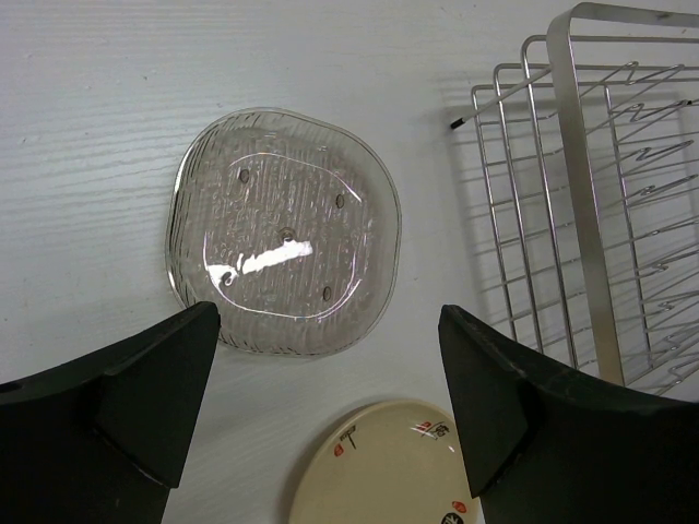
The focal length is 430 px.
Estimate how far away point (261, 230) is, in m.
0.264
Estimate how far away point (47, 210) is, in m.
0.216
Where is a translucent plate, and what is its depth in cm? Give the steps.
Position in the image: (284, 207)
Endpoints: (269, 352), (299, 114)
Apparent size = √((299 − 269)² + (352 − 114)²) = 240 px
Actual size ≈ 14.6 cm
Depth = focal length × actual size ÷ apparent size = 430 × 14.6 ÷ 240 = 26.2 cm
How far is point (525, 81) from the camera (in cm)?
26.3
